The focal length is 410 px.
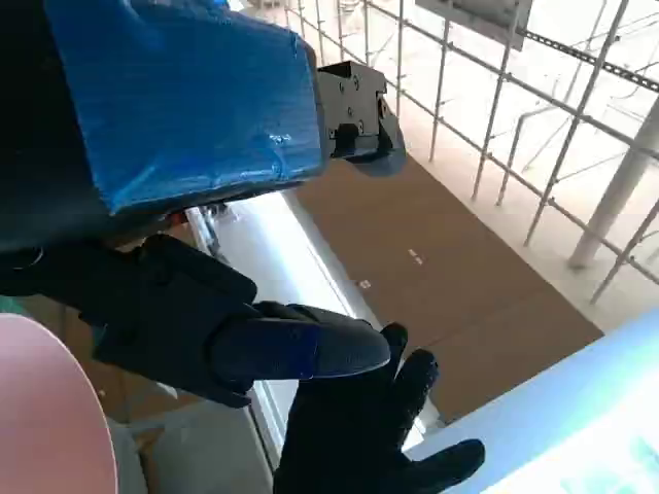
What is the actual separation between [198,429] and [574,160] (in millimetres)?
2401

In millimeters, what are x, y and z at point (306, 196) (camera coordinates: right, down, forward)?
(-147, -358, 2714)

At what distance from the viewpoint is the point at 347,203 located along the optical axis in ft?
8.490

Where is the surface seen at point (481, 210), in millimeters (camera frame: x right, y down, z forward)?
(981, -250, 2582)

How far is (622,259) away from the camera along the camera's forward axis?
2.051 metres

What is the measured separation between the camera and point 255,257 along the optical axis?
262.7 cm

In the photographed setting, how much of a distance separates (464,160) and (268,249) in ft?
4.967

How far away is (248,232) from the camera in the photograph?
2780 mm

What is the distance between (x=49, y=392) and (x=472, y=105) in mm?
3056

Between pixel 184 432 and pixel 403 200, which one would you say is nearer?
pixel 184 432

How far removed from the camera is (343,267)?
227.6 cm

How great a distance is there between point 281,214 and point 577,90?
75.68 inches

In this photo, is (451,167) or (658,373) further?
(451,167)

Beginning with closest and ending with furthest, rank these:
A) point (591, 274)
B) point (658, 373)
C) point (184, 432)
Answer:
1. point (658, 373)
2. point (184, 432)
3. point (591, 274)

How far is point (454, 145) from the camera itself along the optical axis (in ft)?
9.656

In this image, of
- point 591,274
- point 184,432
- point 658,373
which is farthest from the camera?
point 591,274

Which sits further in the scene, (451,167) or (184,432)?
(451,167)

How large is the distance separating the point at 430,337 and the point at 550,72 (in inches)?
66.31

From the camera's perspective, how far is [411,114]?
10.703ft

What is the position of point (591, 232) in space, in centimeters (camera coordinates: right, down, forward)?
(140.9, -9.3, 214.1)

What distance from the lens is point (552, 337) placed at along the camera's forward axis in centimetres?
185.5

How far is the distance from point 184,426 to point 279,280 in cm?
104.8

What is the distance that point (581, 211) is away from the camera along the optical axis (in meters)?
2.272
